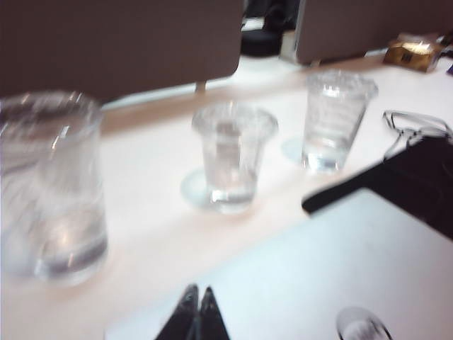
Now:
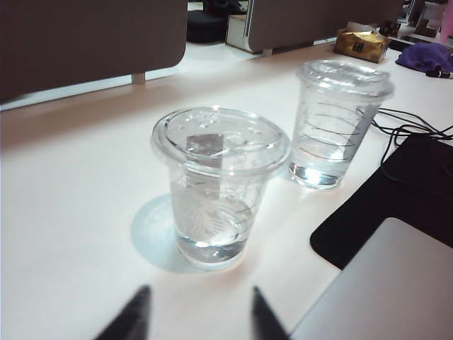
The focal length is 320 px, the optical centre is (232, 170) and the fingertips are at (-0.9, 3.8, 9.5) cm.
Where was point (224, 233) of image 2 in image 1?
[234, 185]
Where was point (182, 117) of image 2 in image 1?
[213, 110]
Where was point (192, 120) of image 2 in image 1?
[219, 112]
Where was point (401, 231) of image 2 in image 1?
[369, 200]
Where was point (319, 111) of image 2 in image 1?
[321, 110]
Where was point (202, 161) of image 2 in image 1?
[220, 132]
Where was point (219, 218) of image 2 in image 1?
[231, 174]
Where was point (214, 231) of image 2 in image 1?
[228, 183]
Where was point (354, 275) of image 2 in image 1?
[319, 222]
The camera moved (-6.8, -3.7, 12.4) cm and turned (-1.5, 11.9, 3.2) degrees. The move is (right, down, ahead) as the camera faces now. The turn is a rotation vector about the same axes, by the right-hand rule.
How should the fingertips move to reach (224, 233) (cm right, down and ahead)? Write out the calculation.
Match in image 1: (234, 185)
Lens distortion: small
Without the rotation = (234, 185) rotated by (1.5, -11.9, -3.2) degrees = (167, 179)
Parallax in x = 167 - 224 = -57 px
Pixels from centre = 167 - 232 = -65 px
Depth = (focal length × move right - pixels from centre × move ahead) / parallax = (320 × (-6.8) - (-65) × 12.4) / (-57) = (-2176 - (-806)) / (-57) = -1370 / (-57) = 24.0 cm
Right of the camera = (x - centre x) × depth / focal length = (224 - 232) × 24.0 / 320 = -0.6 cm
Down from the camera = (y - centre y) × depth / focal length = (233 - 170) × 24.0 / 320 = 4.7 cm
Offset = (right, down, depth) - fingertips = (-0.6, 4.7, 24.0) - (-0.9, 3.8, 9.5) = (0.3, 0.9, 14.5) cm
Would closing now pinch that exact spot? no
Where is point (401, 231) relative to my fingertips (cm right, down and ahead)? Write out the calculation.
Match in image 1: (369, 200)
Lens distortion: small
Without the rotation = (369, 200) rotated by (1.5, -11.9, -3.2) degrees = (297, 185)
Parallax in x = 297 - 401 = -104 px
Pixels from centre = 297 - 232 = 65 px
Depth = (focal length × move right - pixels from centre × move ahead) / parallax = (320 × (-6.8) - 65 × 12.4) / (-104) = (-2176 - 806) / (-104) = -2982 / (-104) = 28.7 cm
Right of the camera = (x - centre x) × depth / focal length = (401 - 232) × 28.7 / 320 = 15.2 cm
Down from the camera = (y - centre y) × depth / focal length = (231 - 170) × 28.7 / 320 = 5.5 cm
Offset = (right, down, depth) - fingertips = (15.2, 5.5, 28.7) - (-0.9, 3.8, 9.5) = (16.1, 1.7, 19.2) cm
Would closing now pinch that exact spot? no
